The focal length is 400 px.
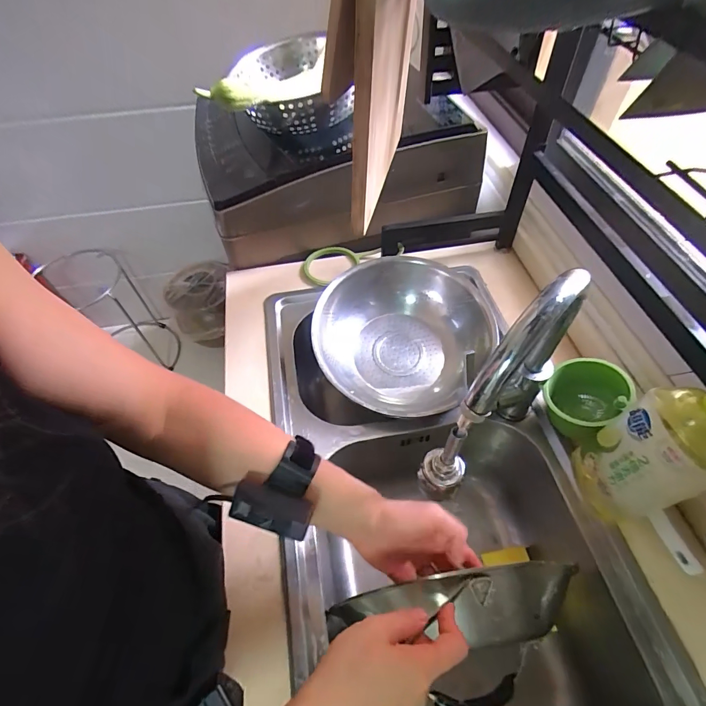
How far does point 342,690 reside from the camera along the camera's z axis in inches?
11.02

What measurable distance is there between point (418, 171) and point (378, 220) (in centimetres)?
12.0

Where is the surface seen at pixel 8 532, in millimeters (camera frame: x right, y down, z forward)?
(-309, 161, 356)

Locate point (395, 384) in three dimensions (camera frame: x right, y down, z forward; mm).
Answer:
(75, 55, 696)

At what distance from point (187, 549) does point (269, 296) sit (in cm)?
48.1

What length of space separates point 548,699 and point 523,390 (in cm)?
41.6

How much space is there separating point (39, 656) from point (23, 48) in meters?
1.339

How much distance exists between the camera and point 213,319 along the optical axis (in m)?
1.487

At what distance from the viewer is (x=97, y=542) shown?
379 millimetres

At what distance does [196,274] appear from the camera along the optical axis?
5.140ft

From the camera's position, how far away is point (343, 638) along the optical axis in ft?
0.997

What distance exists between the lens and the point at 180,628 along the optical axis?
37.0 cm

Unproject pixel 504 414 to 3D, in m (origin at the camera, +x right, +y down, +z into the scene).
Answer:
(0.231, 0.093, 0.602)

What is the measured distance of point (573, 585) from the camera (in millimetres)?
602

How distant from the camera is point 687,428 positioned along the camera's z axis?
39.5 cm

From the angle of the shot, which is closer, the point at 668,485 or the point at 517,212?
the point at 668,485

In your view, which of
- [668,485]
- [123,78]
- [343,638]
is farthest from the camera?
[123,78]

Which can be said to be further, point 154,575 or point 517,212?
point 517,212

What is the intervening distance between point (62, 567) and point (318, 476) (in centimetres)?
24.7

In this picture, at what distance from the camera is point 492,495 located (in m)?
0.696

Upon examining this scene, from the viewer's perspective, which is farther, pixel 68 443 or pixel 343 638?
pixel 68 443

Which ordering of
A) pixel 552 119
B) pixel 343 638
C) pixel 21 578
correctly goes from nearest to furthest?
1. pixel 343 638
2. pixel 21 578
3. pixel 552 119

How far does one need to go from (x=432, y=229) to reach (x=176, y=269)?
48.92 inches
